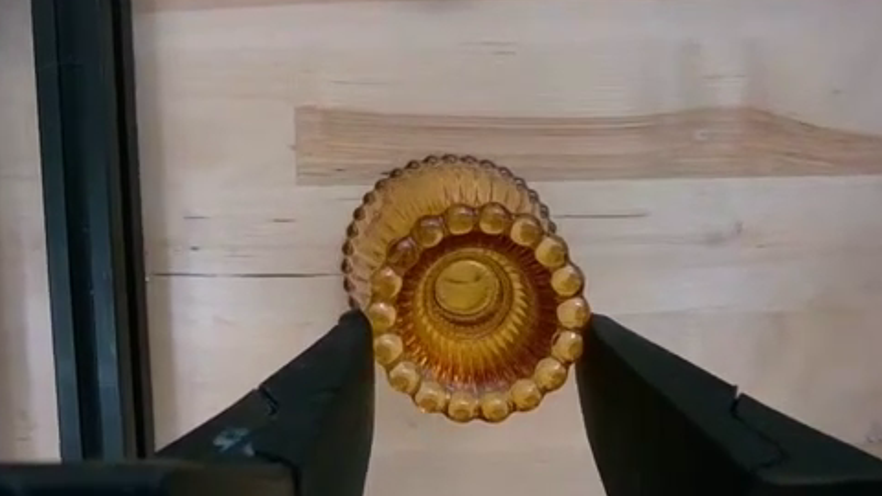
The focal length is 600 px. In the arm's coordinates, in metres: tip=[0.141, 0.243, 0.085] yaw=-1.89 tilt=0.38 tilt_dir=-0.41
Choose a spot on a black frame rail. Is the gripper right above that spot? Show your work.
Black frame rail: pixel (78, 190)
Going straight down, the gripper lands at: (476, 354)
Gap right in the image ≈ -0.108 m
Gap up in the image ≈ 0.038 m
Image right, in the arm's axes = (cos(yaw), sin(yaw)) = (cos(-1.89), sin(-1.89)) = (-0.314, -0.949)
Image up, in the arm's axes = (-sin(yaw), cos(yaw)) = (0.949, -0.314)
Move = gap right · image right + gap up · image up = -0.108 · (-0.314, -0.949) + 0.038 · (0.949, -0.314) = (0.070, 0.091) m
Target = tip + move = (0.141, 0.243) + (0.070, 0.091) = (0.211, 0.334) m
Length of the move = √(0.070² + 0.091²) = 0.115 m
Lined up (within 0.02 m)? 0.115 ≥ 0.02, so no
